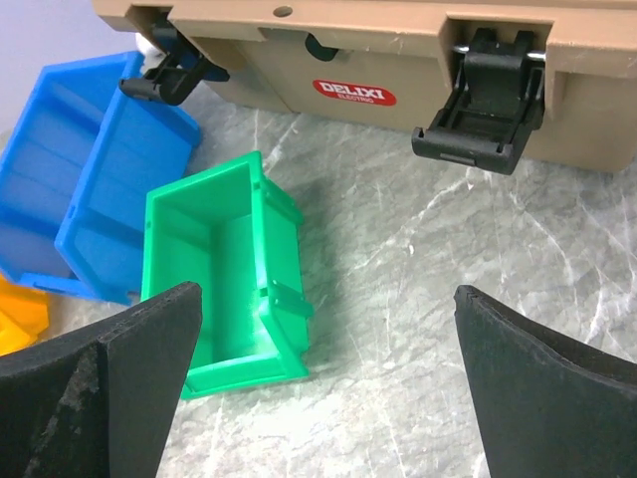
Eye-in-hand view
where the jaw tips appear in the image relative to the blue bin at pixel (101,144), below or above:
below
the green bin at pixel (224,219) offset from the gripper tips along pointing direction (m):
0.213
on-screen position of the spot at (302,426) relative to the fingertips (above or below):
below
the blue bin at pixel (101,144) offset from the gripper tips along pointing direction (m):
0.233
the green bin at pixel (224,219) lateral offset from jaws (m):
0.114 left
